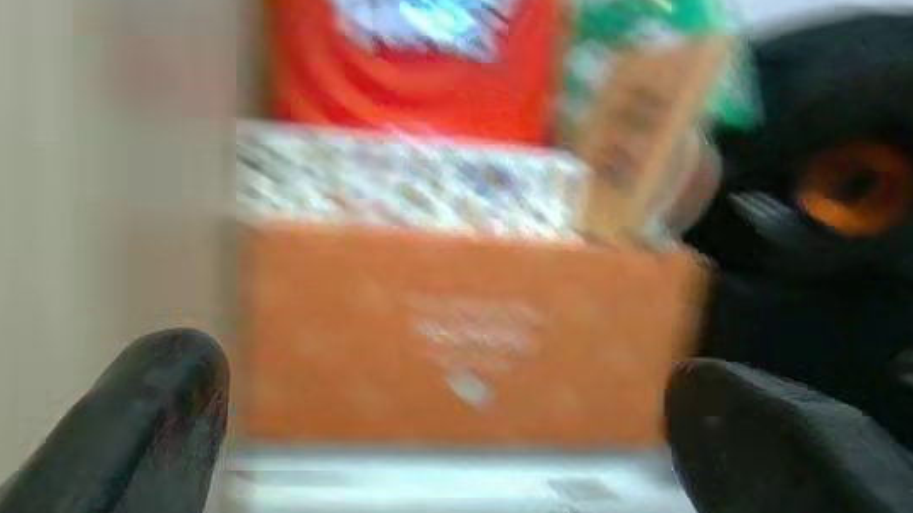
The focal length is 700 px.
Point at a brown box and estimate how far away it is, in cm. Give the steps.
Position in the image: (390, 335)
Edge pixels: (243, 332), (689, 345)
Apparent span = √((689 - 243)² + (345 - 332)²) = 446 px
Real span ≈ 27.6 cm
Distance from the camera = focal length · real span / apparent span = 700 · 27.6 / 446 = 43.3 cm
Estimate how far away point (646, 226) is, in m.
0.420
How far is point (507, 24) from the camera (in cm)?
47.3
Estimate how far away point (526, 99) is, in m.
0.490
